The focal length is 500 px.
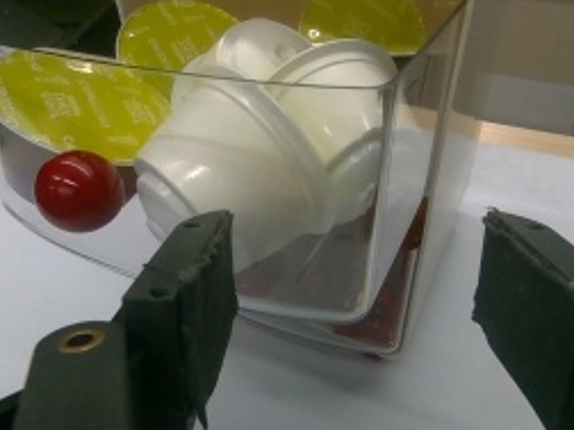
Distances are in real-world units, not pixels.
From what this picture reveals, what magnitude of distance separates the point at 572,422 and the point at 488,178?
0.320 m

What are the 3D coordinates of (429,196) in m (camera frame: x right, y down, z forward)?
(0.048, -0.006, 0.166)

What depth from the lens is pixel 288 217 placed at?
10.6cm

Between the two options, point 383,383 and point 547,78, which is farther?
point 547,78

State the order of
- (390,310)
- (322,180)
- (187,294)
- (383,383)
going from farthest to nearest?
(383,383) → (390,310) → (322,180) → (187,294)

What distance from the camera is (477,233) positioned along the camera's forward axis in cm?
31.3

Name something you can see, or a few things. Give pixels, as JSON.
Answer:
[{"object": "red ball", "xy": [76, 192]}]

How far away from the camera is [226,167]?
102 mm

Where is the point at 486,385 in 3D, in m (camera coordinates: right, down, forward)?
(0.092, 0.078, 0.223)

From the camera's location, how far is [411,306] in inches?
7.68

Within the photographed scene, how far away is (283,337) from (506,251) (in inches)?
6.86

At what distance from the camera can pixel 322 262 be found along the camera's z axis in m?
0.119

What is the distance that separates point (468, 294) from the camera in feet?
0.883

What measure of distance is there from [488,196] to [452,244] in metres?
0.069

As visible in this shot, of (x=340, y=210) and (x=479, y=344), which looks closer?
(x=340, y=210)

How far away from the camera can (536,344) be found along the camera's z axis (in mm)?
77

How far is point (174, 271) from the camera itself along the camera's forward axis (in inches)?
2.95
